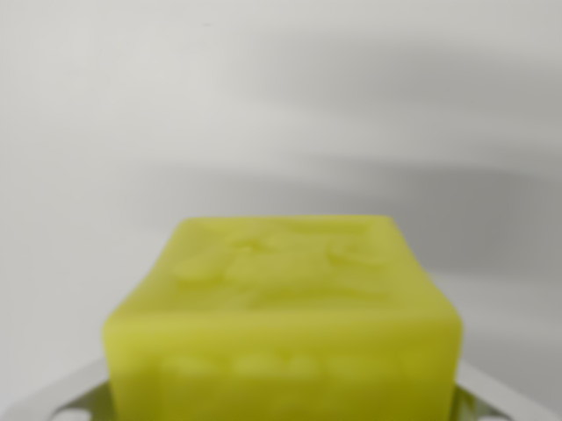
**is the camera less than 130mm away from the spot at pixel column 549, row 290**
no

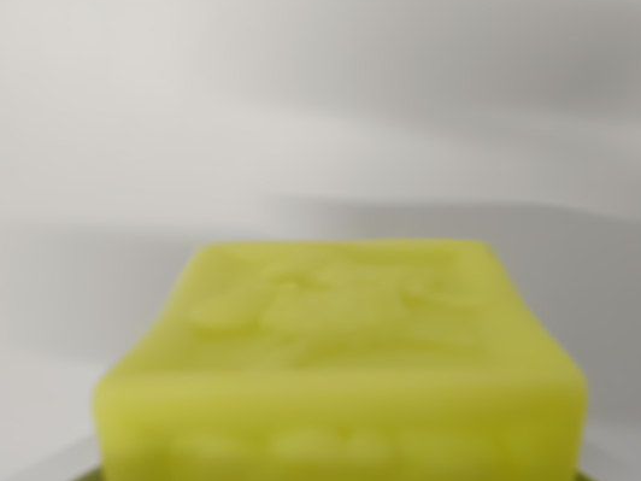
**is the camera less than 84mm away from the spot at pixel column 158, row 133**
no

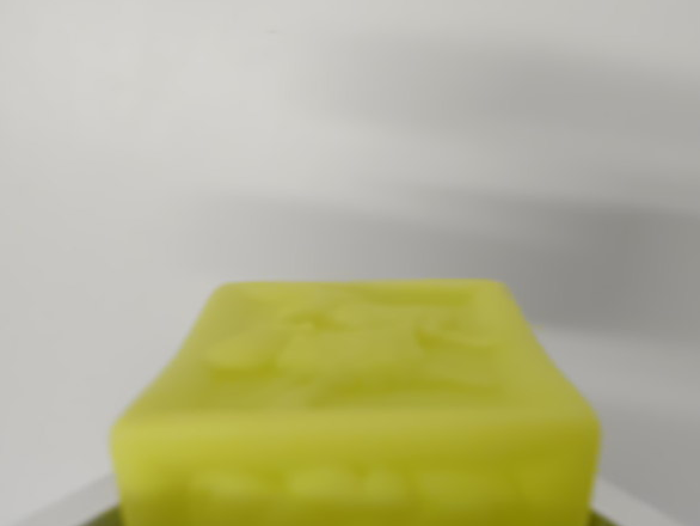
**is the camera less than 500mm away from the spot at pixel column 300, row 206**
yes

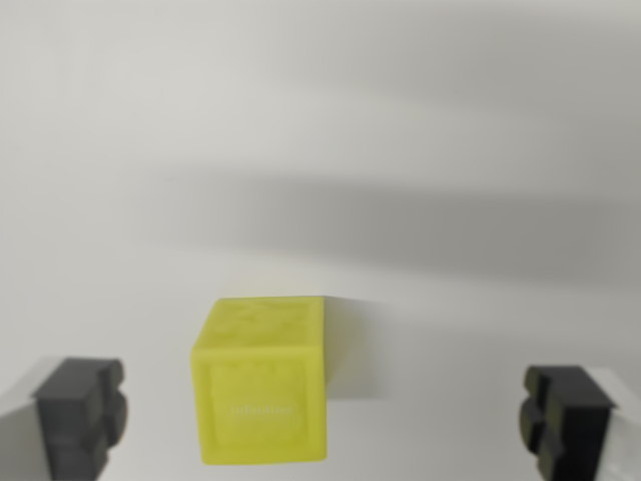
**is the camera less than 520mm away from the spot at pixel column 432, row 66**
yes

